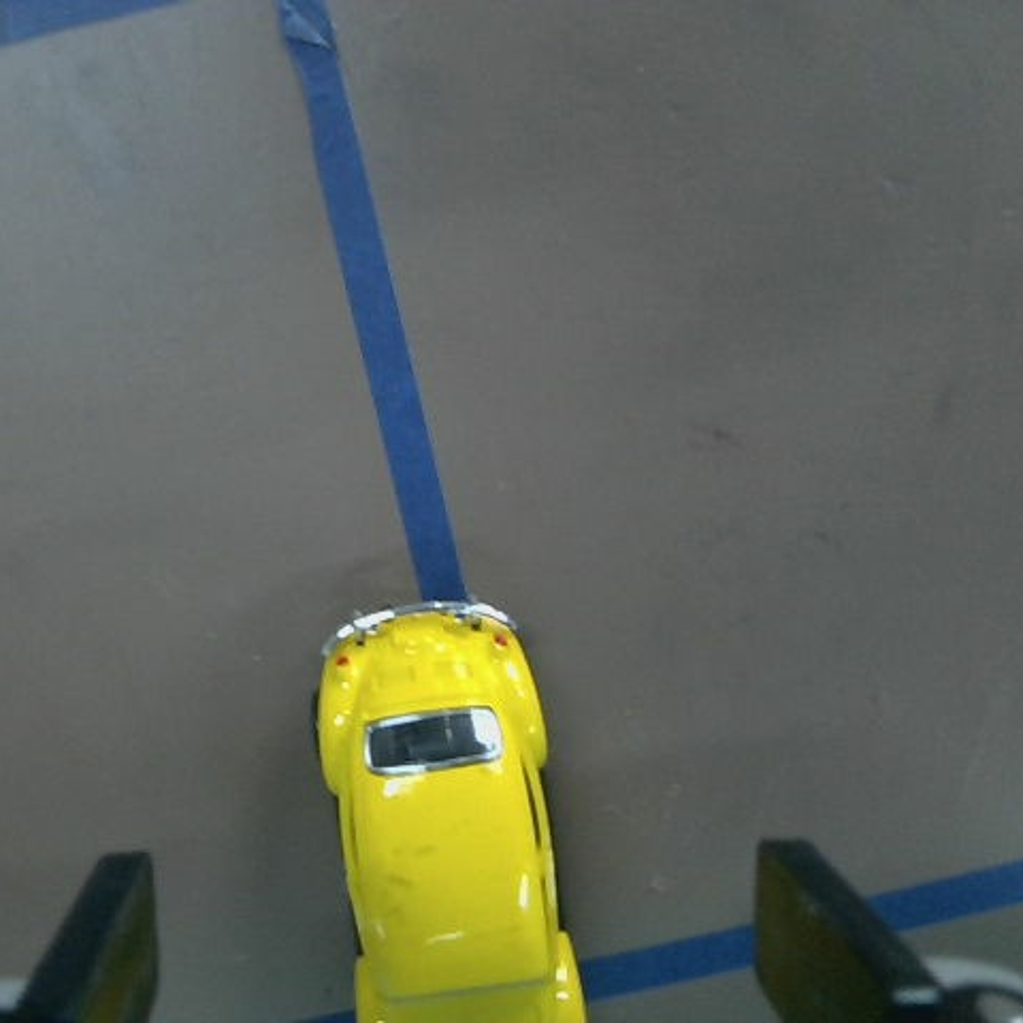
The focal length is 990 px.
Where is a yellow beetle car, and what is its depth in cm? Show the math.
Position in the image: (429, 729)
Edges: (341, 835), (544, 807)
Size in the image = sqrt((544 - 341)**2 + (835 - 807)**2) = 205 px
Physical size ~ 4.1 cm
Distance = focal length * physical size / size in the image = 990 * 4.1 / 205 = 19.8 cm
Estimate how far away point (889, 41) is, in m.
0.208
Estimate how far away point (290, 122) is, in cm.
21.4
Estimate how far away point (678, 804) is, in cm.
22.2
